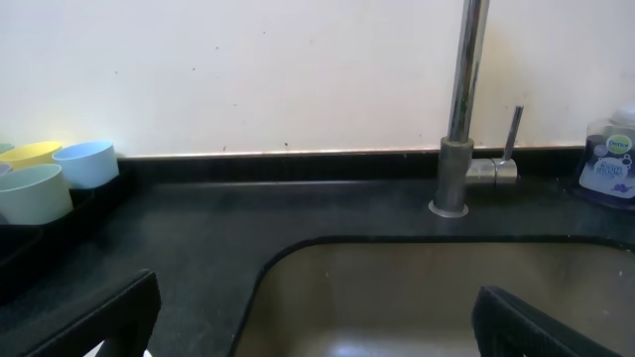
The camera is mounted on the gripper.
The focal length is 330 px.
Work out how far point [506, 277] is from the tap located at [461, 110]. 8.0 inches
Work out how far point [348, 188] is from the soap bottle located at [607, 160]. 12.5 inches
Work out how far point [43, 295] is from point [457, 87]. 19.0 inches
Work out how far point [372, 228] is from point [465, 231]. 4.2 inches
